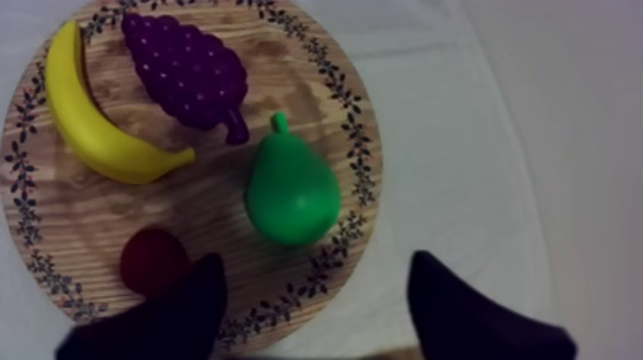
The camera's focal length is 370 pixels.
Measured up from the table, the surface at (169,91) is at 38 millimeters.
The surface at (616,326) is 87 millimeters above the table.
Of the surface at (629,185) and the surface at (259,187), the surface at (629,185) is higher.
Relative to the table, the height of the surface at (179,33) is 42 millimeters.
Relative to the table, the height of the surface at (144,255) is 41 millimeters.
